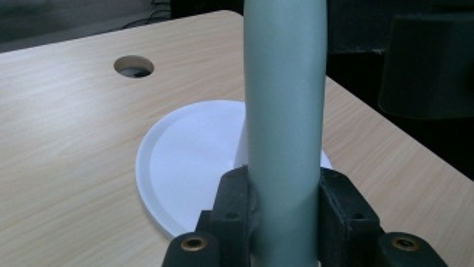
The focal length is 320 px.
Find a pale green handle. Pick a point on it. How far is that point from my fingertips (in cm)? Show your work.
Where the fingertips would meet: pixel (279, 195), depth ≈ 11.4 cm
Pale green handle: pixel (284, 23), depth ≈ 7.5 cm
Ahead = object depth − fingertip depth = 7.5 − 11.4 = -3.9 cm
Right of the fingertips ≈ -0.2 cm
Down from the fingertips ≈ -4.3 cm
Straight-line distance = √(ahead² + right² + down²) = √((-3.9)² + (-0.2)² + (-4.3)²) = 5.8 cm
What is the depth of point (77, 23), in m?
1.51
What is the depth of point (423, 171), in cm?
40.3
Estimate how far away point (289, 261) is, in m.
0.09
